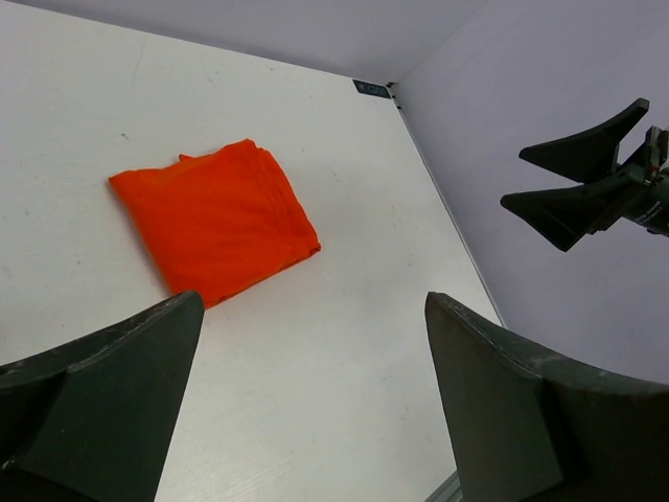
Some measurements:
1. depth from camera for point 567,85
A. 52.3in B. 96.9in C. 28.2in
C.
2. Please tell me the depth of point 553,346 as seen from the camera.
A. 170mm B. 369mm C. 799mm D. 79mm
C.
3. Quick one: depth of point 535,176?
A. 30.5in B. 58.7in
A.
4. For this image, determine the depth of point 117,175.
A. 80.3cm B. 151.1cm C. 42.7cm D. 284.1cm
C.
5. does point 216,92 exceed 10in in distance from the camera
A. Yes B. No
A.
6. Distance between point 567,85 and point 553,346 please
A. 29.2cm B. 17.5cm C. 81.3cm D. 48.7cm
D.
